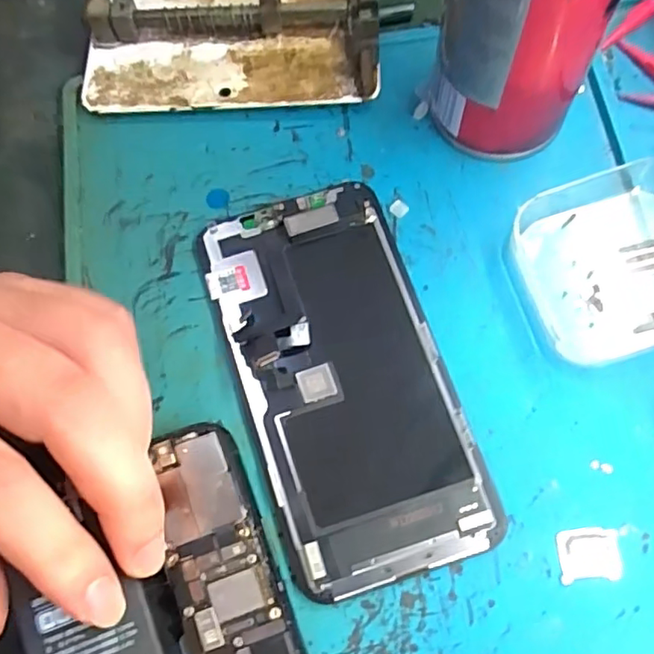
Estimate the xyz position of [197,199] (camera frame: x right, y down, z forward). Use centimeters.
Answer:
(-4.9, -4.6, 23.2)

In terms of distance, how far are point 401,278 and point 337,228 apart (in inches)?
1.15

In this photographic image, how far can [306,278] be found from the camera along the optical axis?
0.210 metres

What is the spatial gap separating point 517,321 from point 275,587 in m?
0.122

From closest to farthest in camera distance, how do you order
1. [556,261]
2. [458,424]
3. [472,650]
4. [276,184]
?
1. [472,650]
2. [458,424]
3. [556,261]
4. [276,184]

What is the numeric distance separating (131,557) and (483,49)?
18.5 centimetres

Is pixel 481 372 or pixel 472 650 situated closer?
pixel 472 650

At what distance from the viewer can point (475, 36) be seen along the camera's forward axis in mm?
200

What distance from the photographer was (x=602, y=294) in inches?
8.01

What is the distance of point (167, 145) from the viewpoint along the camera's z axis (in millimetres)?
243

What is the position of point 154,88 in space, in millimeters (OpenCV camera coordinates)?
(-67, -91, 248)

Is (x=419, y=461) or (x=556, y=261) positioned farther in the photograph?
(x=556, y=261)

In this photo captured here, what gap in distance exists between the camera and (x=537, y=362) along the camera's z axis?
0.653 feet

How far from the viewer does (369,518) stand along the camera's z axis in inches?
6.92

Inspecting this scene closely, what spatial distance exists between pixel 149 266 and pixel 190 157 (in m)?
0.049

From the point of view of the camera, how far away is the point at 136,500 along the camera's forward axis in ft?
0.482

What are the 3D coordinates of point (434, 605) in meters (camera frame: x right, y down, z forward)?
(0.033, 0.085, 0.166)

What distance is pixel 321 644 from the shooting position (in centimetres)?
16.2

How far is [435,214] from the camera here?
0.736 feet

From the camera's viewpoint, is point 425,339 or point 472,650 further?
point 425,339

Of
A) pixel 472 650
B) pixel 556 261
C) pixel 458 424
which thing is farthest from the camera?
pixel 556 261

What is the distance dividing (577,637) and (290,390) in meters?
0.118

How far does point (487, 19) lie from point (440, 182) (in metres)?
0.054
